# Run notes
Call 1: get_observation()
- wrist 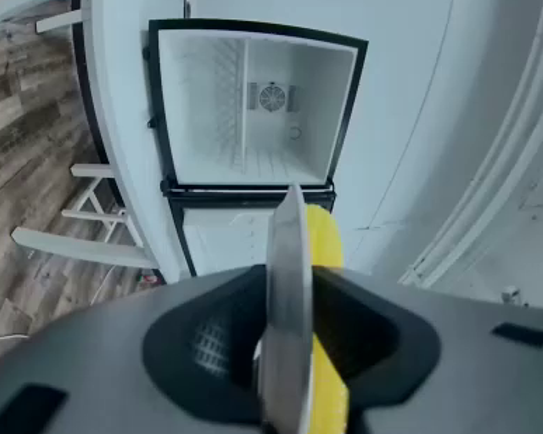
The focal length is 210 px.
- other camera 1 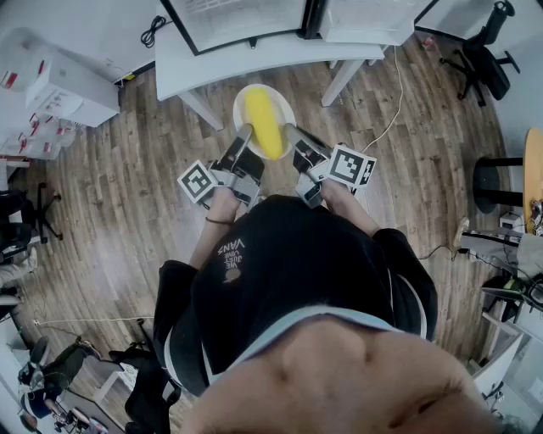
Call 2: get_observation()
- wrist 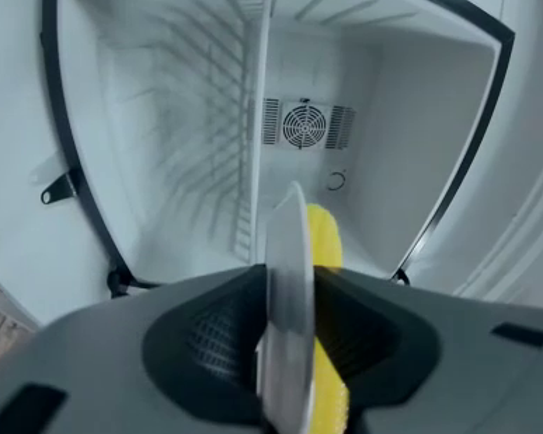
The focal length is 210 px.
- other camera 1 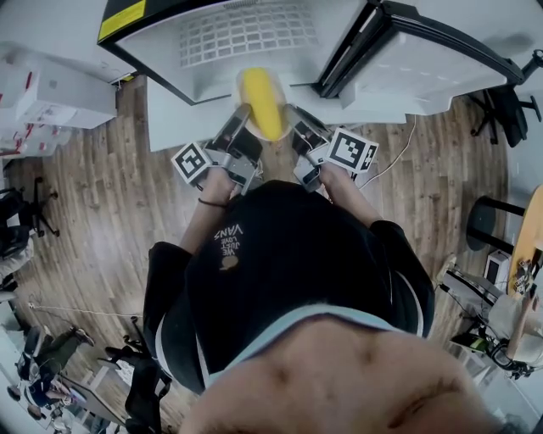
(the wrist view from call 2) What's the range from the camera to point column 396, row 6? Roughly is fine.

about 10 centimetres

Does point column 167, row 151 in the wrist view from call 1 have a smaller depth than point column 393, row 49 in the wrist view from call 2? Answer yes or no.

no

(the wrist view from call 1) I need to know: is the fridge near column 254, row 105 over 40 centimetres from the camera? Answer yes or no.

yes

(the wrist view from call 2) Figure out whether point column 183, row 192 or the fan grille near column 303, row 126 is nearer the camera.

the fan grille near column 303, row 126

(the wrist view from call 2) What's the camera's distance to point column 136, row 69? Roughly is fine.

about 21 centimetres

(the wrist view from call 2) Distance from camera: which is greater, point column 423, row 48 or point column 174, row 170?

point column 174, row 170

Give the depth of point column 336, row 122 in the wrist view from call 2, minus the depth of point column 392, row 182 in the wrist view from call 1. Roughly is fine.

-120 centimetres

